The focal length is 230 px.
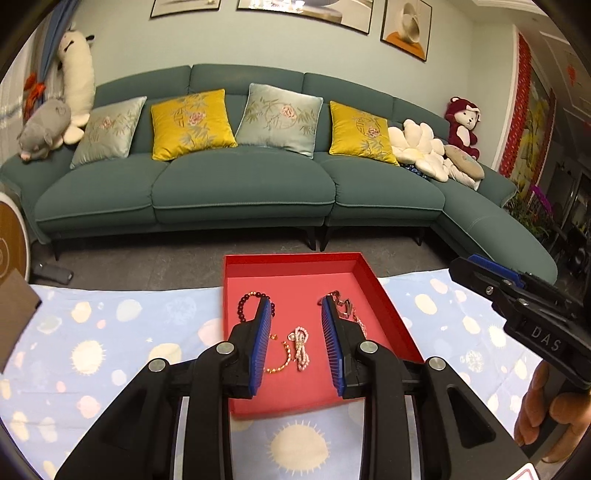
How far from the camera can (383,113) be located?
1356 millimetres

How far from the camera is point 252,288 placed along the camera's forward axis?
0.365 metres

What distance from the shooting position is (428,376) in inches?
2.40

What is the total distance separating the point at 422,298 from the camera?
399 mm

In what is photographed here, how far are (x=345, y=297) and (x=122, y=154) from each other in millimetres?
1165

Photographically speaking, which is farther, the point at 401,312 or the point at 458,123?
the point at 458,123

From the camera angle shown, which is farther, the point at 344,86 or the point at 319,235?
the point at 344,86

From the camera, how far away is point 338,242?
120.3cm

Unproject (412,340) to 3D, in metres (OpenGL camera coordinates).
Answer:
(0.156, -0.125, -0.263)

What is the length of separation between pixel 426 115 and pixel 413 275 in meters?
1.736

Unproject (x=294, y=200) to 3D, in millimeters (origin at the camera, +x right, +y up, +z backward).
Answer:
(-9, 178, -837)

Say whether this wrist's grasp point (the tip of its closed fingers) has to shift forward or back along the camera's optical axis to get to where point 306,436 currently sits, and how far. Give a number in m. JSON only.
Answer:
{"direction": "forward", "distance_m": 0.064}

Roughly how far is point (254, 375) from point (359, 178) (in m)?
0.987

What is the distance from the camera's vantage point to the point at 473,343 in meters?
0.312

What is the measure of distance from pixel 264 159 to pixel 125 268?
79.4 cm

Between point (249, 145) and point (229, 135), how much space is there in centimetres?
11.7

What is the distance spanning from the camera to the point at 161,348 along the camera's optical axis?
250mm

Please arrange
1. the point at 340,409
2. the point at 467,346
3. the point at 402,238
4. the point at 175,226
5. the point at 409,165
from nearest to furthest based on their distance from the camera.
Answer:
the point at 340,409 → the point at 467,346 → the point at 175,226 → the point at 409,165 → the point at 402,238

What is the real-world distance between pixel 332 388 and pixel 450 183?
150.1 cm

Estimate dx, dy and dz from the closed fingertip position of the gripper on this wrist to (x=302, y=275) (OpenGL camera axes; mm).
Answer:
(11, -13, -277)

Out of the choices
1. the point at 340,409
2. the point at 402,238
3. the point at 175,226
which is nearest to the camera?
the point at 340,409

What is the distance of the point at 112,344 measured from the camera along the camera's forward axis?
0.227 m

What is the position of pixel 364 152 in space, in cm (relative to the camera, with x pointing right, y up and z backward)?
(37.3, 53.0, -114.8)

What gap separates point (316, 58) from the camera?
3.764 ft

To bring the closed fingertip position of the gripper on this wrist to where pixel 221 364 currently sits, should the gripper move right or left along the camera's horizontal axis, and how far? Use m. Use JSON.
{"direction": "left", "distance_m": 0.026}

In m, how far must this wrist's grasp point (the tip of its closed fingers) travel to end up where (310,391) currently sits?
0.182

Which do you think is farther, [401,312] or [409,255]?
[409,255]
